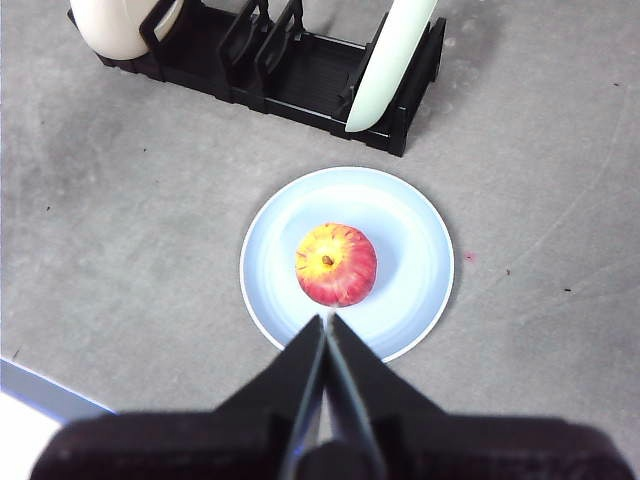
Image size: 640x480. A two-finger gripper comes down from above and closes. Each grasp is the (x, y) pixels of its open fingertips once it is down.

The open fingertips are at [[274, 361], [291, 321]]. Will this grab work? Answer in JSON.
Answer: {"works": true}

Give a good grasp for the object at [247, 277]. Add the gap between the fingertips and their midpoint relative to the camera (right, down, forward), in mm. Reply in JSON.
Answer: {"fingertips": [[234, 277], [278, 270]], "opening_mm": 44, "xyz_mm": [-70, 35, 442]}

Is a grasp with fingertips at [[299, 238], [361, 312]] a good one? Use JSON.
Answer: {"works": true}

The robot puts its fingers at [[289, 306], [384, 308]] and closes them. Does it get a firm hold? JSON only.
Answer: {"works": false, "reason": "slips"}

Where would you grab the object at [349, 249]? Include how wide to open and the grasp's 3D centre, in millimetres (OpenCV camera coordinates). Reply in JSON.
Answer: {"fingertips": [[287, 279], [385, 256]], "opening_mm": 90, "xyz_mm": [7, 26, 403]}

